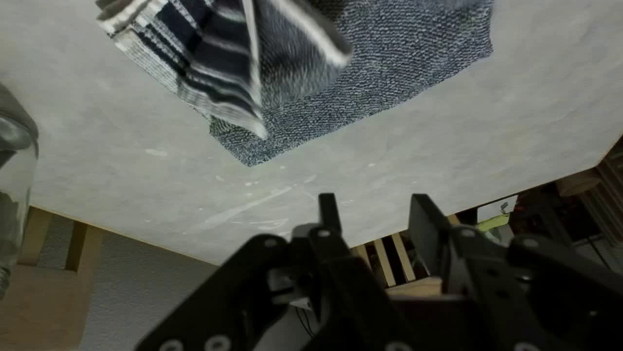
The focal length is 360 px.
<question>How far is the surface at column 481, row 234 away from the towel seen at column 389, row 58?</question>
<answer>They're about 204 mm apart.</answer>
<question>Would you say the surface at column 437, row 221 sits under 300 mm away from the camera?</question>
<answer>Yes</answer>
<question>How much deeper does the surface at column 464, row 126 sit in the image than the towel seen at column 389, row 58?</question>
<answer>by 142 mm</answer>
